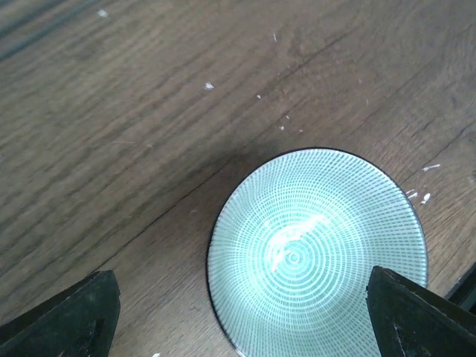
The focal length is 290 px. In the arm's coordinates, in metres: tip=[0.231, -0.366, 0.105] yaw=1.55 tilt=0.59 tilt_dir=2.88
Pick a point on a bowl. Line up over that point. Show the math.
Bowl: at (303, 230)
Spot straight below the gripper: (225, 263)
Offset right in the picture ≈ 0.054 m
Offset up in the picture ≈ 0.014 m
Picture right, in the arm's axes = (cos(yaw), sin(yaw)) = (cos(1.55), sin(1.55)) = (0.021, 1.000)
Picture up, in the arm's axes = (-sin(yaw), cos(yaw)) = (-1.000, 0.021)
Move = offset right × picture right + offset up × picture up = 0.054 × (0.021, 1.000) + 0.014 × (-1.000, 0.021) = (-0.013, 0.054) m
Target = tip + move = (0.231, -0.366) + (-0.013, 0.054) = (0.218, -0.312) m
Length of the move = √((-0.013)² + 0.054²) = 0.056 m
Lined up before moving (within 0.02 m)? 0.056 ≥ 0.02, so no
